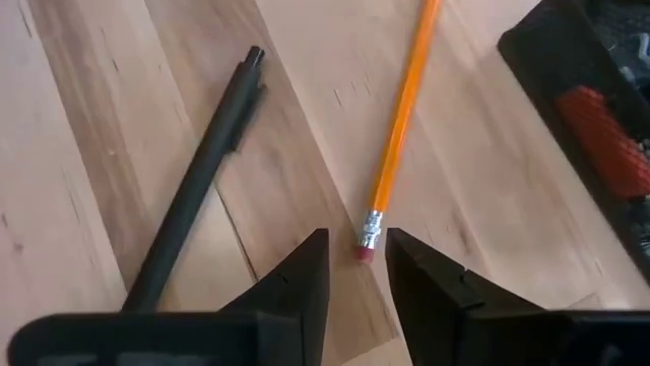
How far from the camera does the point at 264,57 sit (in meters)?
0.135

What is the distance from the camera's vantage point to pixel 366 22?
141 mm

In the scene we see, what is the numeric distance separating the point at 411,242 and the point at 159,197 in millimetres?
93

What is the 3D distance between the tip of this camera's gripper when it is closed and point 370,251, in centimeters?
1.7

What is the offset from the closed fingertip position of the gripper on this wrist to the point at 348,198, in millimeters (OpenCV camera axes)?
(-4, -13, 20)

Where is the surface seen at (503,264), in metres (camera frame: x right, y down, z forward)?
(0.068, 0.032, 0.130)

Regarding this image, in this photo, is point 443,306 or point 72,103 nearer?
point 443,306

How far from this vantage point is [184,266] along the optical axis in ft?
0.397

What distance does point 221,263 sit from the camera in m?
0.122

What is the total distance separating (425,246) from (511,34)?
102 millimetres

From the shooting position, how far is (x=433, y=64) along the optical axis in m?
0.141

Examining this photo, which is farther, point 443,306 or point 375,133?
point 375,133

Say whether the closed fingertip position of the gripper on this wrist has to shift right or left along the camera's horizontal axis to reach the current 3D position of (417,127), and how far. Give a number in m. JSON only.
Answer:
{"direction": "right", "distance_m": 0.025}

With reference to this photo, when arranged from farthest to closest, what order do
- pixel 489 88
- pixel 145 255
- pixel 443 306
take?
pixel 489 88, pixel 145 255, pixel 443 306

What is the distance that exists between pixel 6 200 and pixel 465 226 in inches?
6.80

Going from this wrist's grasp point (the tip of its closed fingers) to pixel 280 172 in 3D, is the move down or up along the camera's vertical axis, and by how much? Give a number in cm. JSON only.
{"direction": "up", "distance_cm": 2.3}

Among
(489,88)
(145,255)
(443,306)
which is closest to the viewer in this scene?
(443,306)

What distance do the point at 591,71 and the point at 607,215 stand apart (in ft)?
0.193

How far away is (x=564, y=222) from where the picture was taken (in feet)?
0.444

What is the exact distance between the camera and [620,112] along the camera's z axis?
11.2 cm

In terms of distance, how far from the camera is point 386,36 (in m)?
0.141

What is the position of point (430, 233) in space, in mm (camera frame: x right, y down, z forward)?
(39, 19, 130)

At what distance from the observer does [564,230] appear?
5.30 inches

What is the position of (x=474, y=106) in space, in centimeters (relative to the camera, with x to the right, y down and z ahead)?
(6.1, -3.3, 14.0)

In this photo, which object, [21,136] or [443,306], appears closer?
[443,306]

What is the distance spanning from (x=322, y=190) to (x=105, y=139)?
8.5 cm

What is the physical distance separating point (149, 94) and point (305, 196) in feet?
0.241
